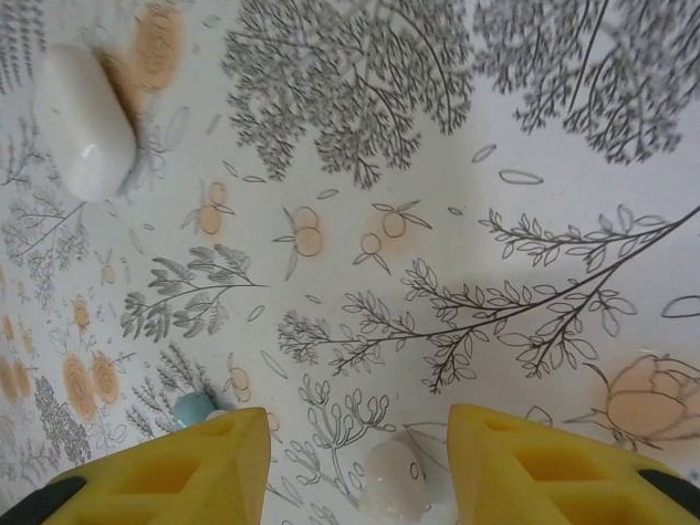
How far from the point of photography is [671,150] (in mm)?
75

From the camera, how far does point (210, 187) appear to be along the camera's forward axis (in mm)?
154

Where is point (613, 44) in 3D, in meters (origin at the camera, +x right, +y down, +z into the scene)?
(0.048, -0.040, 0.078)

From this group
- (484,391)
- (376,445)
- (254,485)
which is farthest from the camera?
(376,445)

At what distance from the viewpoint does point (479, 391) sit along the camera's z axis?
0.10m

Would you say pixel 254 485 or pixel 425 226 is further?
pixel 425 226

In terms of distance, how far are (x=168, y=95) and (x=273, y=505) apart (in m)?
0.16

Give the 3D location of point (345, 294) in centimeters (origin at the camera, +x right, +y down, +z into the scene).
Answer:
(-0.1, 0.9, 12.5)

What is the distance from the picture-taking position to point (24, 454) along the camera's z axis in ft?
1.16

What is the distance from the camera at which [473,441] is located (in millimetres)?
75

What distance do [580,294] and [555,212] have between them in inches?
0.69

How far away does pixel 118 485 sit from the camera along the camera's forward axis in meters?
0.06

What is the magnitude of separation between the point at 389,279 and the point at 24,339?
314 mm

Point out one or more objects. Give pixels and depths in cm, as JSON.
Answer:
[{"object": "whitish earbud", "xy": [394, 486], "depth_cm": 11.4}]

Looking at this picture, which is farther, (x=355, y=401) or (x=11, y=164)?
(x=11, y=164)

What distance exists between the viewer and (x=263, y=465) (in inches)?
3.49

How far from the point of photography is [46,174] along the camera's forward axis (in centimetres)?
23.7

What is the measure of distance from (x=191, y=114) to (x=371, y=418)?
0.12 meters
